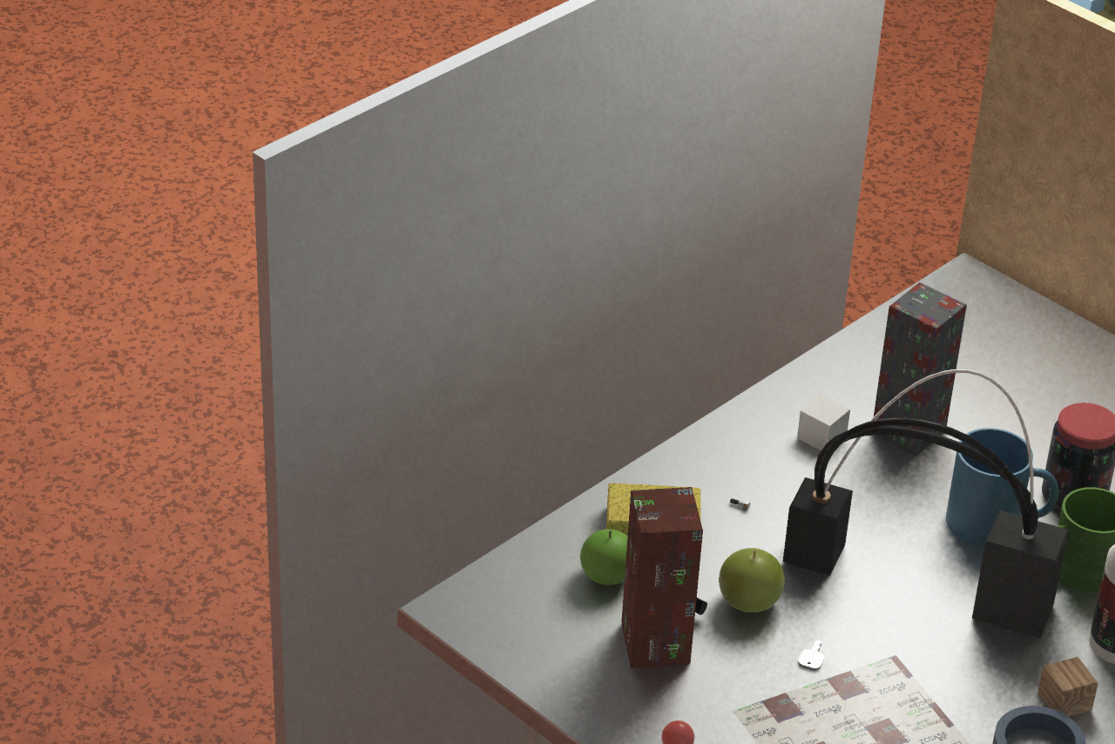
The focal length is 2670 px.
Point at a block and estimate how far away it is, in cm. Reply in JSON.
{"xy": [822, 422], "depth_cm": 324.7}
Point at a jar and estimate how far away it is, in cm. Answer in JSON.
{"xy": [1081, 449], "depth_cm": 313.3}
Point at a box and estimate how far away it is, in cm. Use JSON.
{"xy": [917, 356], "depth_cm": 319.1}
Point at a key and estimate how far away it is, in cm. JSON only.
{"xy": [812, 658], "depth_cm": 298.2}
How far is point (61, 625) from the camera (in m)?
4.03
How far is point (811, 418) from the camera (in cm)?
325.6
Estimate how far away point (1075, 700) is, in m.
2.92
